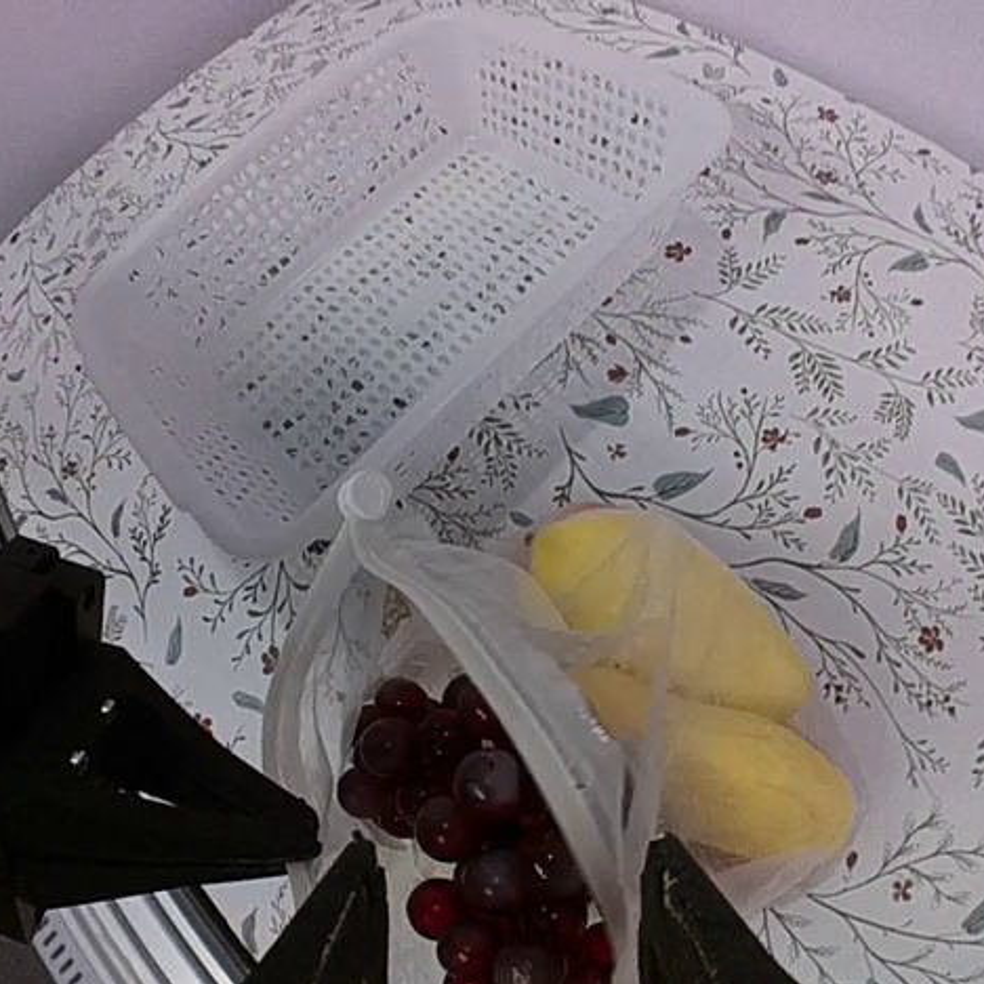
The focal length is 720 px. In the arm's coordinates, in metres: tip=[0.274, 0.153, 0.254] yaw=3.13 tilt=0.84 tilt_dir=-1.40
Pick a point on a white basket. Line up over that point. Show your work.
White basket: at (226, 209)
Spot straight below the gripper: (615, 797)
Gap right in the picture: about -0.216 m
Gap up in the picture: about 0.353 m
Picture right, in the arm's axes = (cos(yaw), sin(yaw)) = (cos(3.13), sin(3.13)) = (-1.000, 0.012)
Picture up, in the arm's axes = (-sin(yaw), cos(yaw)) = (-0.012, -1.000)
Move = gap right * picture right + gap up * picture up = -0.216 * (-1.000, 0.012) + 0.353 * (-0.012, -1.000) = (0.212, -0.356) m
New position = tip + move = (0.274, 0.153) + (0.212, -0.356) = (0.486, -0.203) m
Length of the move = sqrt(0.212^2 + (-0.356)^2) = 0.414 m
Lined up before moving (within 0.02 m)? 0.414 >= 0.02, so no
